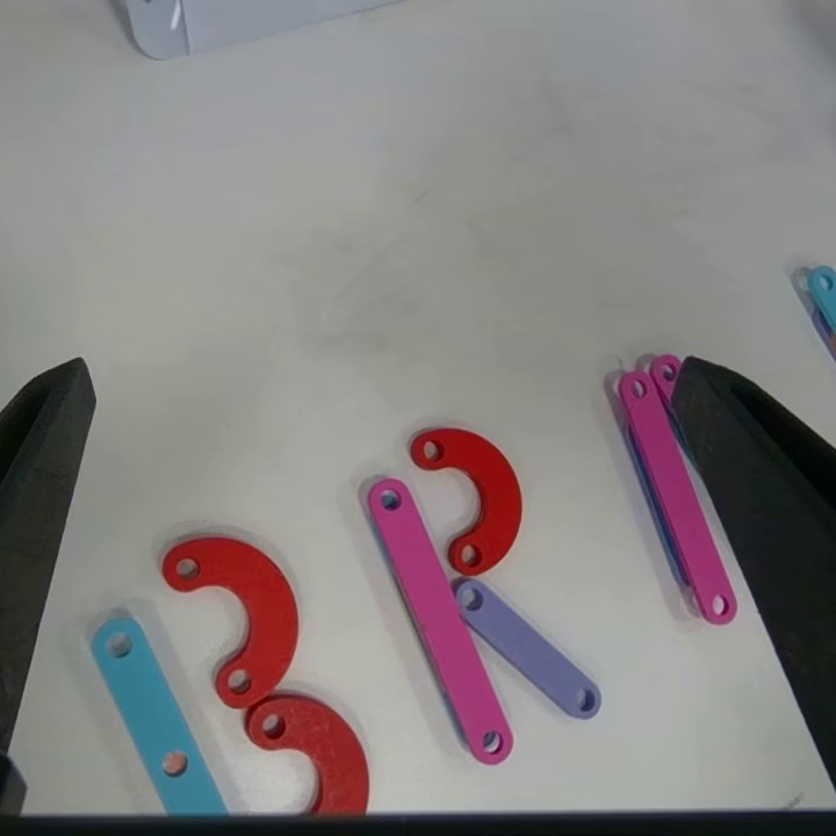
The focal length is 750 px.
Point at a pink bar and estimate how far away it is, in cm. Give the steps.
Location: (456, 663)
Edges: (382, 480), (497, 763)
Size in pixels = √((497 - 382)² + (763 - 480)²) = 305 px
Actual size ≈ 13.1 cm
Depth = focal length × actual size / size in pixels = 750 × 13.1 / 305 = 32.2 cm
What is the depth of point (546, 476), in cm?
36.4
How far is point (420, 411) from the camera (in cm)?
35.4
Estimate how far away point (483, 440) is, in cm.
35.3
